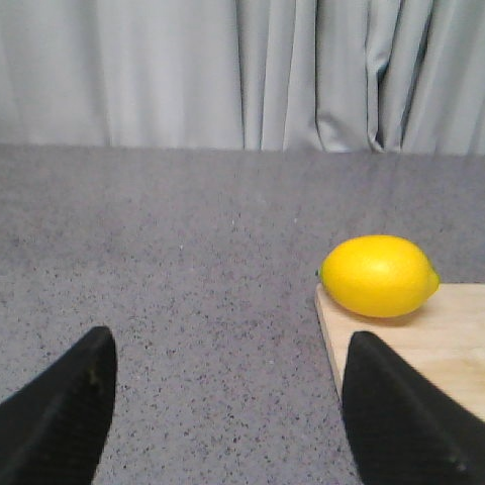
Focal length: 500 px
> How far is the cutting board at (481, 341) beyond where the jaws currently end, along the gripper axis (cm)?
The cutting board at (481, 341): 24 cm.
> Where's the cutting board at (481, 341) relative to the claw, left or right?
Right, no doubt.
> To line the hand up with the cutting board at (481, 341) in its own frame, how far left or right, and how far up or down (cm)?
The gripper should go 20 cm to the right and 16 cm down.
